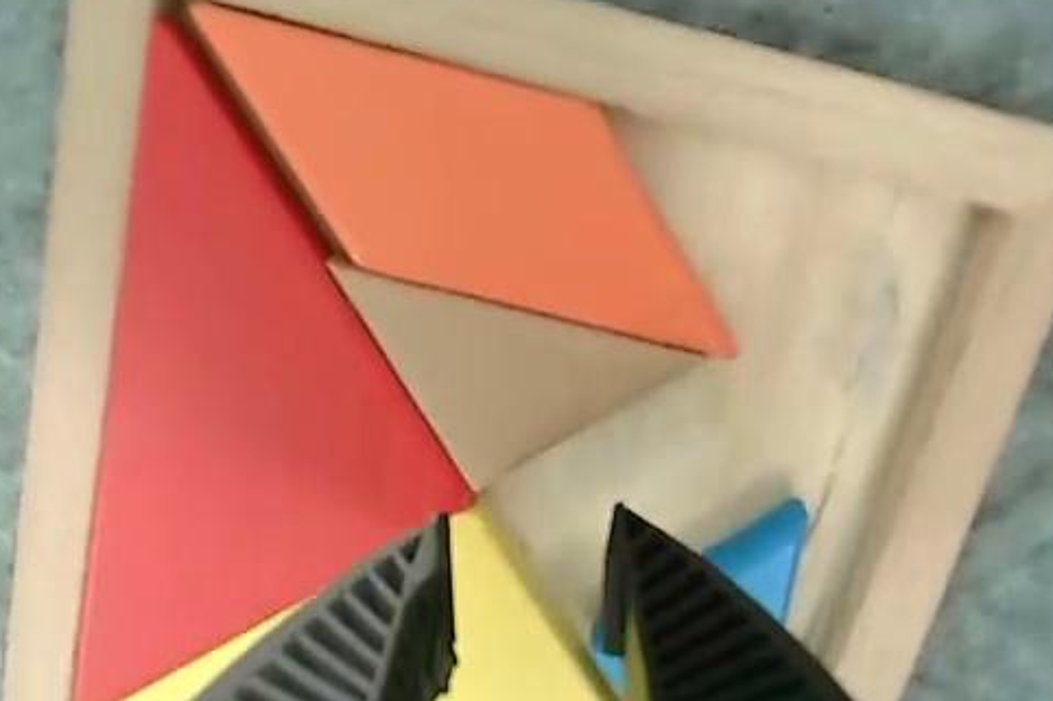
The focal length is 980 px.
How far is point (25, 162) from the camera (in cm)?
13.0
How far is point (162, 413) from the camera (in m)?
0.13
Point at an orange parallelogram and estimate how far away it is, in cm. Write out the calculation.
Position in the image: (455, 186)
Endpoints: (434, 286), (488, 75)
Size in pixels = √((488 - 434)² + (286 - 75)²) = 218 px
Physical size ≈ 2.5 cm
Depth = focal length · physical size / size in pixels = 980 · 2.5 / 218 = 11.2 cm
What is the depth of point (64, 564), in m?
0.14
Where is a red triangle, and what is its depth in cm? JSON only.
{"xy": [237, 402], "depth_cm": 12.7}
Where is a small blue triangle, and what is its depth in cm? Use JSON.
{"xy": [763, 551], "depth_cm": 13.1}
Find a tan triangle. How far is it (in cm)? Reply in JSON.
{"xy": [499, 367], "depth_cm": 12.3}
